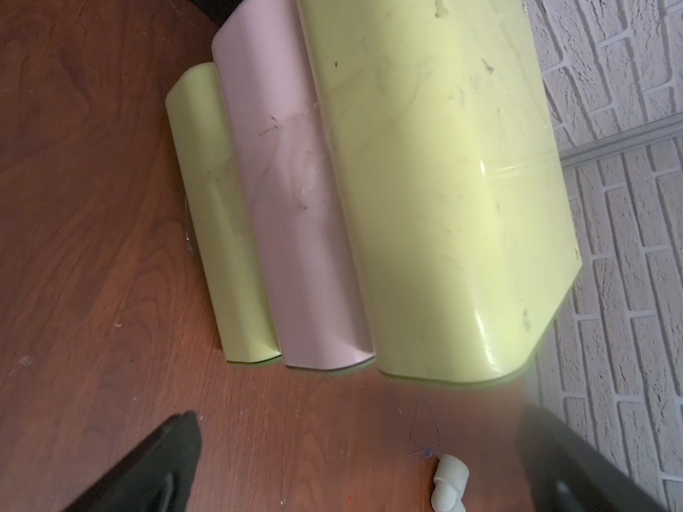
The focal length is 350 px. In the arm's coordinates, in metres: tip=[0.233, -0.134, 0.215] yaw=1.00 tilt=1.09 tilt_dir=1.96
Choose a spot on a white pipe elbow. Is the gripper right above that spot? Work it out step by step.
White pipe elbow: pixel (448, 487)
Where the gripper would land: (129, 381)
Offset right in the image ≈ 0.351 m
Offset up in the image ≈ -0.125 m
Image right, in the arm's axes = (cos(yaw), sin(yaw)) = (cos(1.00), sin(1.00)) = (0.540, 0.841)
Image up, in the arm's axes = (-sin(yaw), cos(yaw)) = (-0.841, 0.540)
Move = offset right × image right + offset up × image up = 0.351 × (0.540, 0.841) + (-0.125) × (-0.841, 0.540) = (0.295, 0.228) m
Goal = tip + move = (0.233, -0.134) + (0.295, 0.228) = (0.528, 0.094) m
Length of the move = √(0.295² + 0.228²) = 0.373 m
Lined up (within 0.02 m)? 0.373 ≥ 0.02, so no
